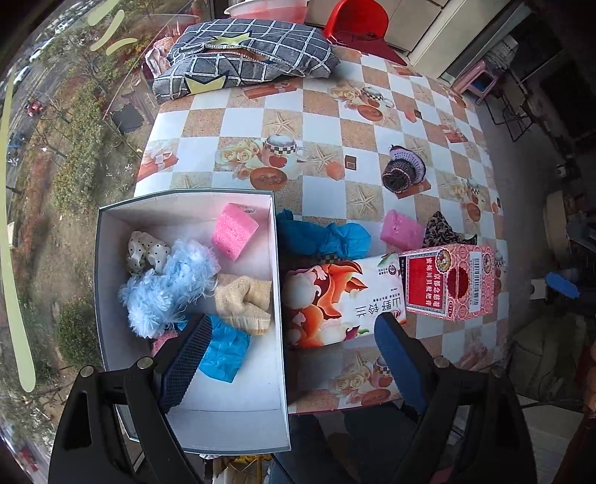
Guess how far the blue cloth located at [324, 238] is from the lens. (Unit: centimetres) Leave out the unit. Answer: 29.5
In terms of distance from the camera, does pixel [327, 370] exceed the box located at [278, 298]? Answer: Yep.
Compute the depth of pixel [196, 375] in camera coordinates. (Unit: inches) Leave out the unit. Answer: 10.6
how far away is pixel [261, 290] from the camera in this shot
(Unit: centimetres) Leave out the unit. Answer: 26.0
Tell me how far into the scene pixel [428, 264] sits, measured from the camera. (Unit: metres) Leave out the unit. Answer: 0.222
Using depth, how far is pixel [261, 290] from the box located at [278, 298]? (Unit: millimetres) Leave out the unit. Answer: 55
